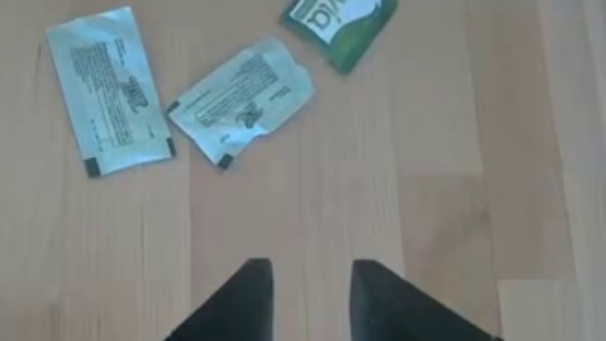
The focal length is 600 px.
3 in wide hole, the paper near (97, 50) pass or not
Yes
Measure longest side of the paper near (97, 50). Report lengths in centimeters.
close to 6.1 cm
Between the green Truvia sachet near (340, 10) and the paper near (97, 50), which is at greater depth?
The farther one is the green Truvia sachet.
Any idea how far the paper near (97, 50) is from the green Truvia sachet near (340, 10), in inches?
Somewhere around 4.4 in.
